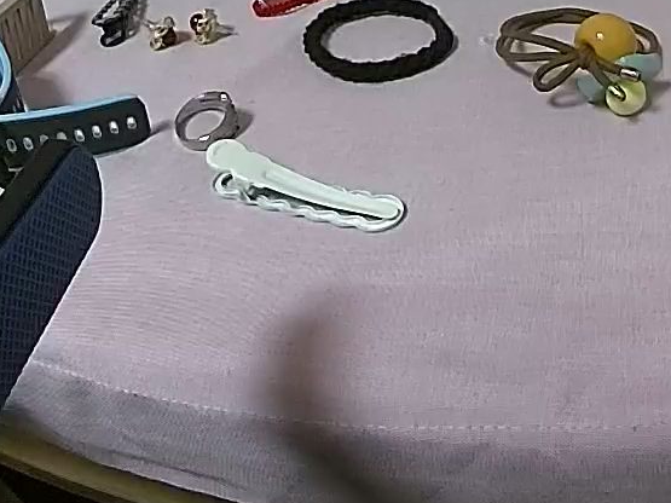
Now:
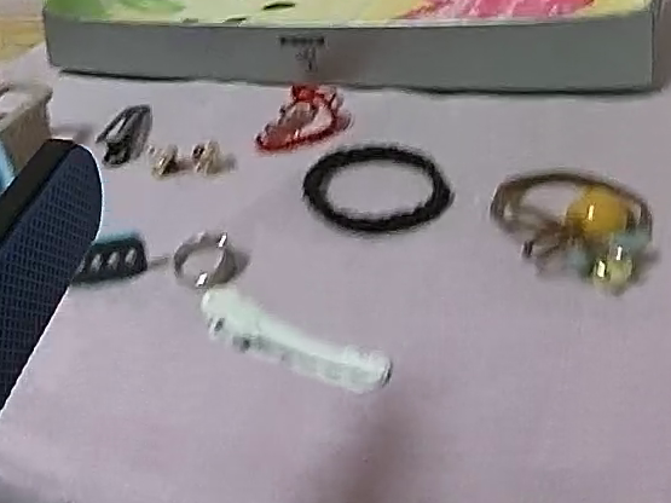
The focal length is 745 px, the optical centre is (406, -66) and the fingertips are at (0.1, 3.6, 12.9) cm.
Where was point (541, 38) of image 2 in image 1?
out of view
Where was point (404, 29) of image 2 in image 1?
out of view
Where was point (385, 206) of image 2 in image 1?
[387, 53]
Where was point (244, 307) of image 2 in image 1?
[250, 161]
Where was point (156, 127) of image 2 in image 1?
[152, 5]
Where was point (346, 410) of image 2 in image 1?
[360, 255]
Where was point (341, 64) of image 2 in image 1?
out of view
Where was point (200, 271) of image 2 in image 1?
[203, 131]
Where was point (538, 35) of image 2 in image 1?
out of view
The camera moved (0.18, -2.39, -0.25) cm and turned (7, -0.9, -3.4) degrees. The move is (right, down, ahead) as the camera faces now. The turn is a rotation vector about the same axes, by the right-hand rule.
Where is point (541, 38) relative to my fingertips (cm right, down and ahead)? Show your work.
In image 1: out of view, so can't triangulate
Estimated depth: about 31.9 cm
Right of the camera = (x - centre x) * depth / focal length = (541 - 406) * 31.9 / 745 = 5.8 cm
Down from the camera = (y - centre y) * depth / focal length = (38 - (-66)) * 31.9 / 745 = 4.5 cm
From the fingertips = (right, down, depth) - fingertips = (5.8, 4.5, 31.9) - (0.1, 3.6, 12.9) = (5.7, 0.9, 19.0) cm
Between the fingers? no
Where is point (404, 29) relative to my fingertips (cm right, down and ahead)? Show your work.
In image 1: out of view, so can't triangulate
Estimated depth: about 33.3 cm
Right of the camera = (x - centre x) * depth / focal length = (404 - 406) * 33.3 / 745 = -0.1 cm
Down from the camera = (y - centre y) * depth / focal length = (29 - (-66)) * 33.3 / 745 = 4.2 cm
From the fingertips = (right, down, depth) - fingertips = (-0.1, 4.2, 33.3) - (0.1, 3.6, 12.9) = (-0.2, 0.6, 20.4) cm
Between the fingers? no
